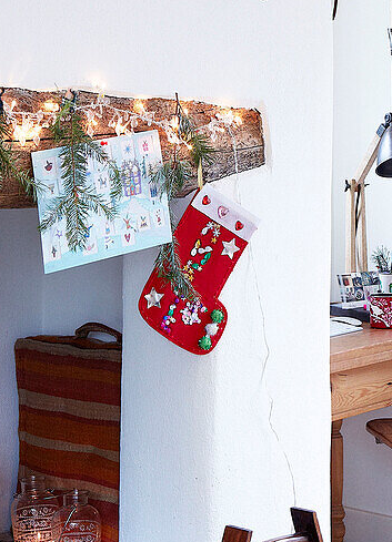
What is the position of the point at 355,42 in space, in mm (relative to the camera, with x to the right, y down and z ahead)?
(566, -810, 4155)

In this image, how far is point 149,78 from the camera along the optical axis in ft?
8.09

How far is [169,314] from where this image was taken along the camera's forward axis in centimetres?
259

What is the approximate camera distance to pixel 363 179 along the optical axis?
12.8 ft

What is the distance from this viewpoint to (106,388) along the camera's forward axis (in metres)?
3.07

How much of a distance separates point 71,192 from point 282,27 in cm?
79

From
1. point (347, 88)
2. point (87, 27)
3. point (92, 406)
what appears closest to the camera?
point (87, 27)

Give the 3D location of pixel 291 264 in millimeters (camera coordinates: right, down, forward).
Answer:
(226, -16, 2815)

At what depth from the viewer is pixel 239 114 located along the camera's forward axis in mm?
2636

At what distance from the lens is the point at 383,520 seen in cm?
422

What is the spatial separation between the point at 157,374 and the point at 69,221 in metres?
0.61

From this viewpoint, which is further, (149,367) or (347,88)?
(347,88)

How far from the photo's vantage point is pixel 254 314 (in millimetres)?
2738

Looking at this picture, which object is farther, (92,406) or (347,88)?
(347,88)

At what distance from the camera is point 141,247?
2388 mm

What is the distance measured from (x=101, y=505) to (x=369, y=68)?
6.20ft

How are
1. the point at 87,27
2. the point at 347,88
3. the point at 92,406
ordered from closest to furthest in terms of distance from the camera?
the point at 87,27, the point at 92,406, the point at 347,88

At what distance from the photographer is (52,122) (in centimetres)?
224

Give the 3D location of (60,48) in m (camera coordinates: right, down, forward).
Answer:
(-0.26, -0.43, 2.29)

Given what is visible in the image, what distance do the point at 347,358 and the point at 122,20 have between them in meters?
1.34

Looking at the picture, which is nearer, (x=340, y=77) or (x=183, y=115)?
(x=183, y=115)

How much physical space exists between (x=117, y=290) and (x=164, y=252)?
75 centimetres

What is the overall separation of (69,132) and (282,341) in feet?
2.73
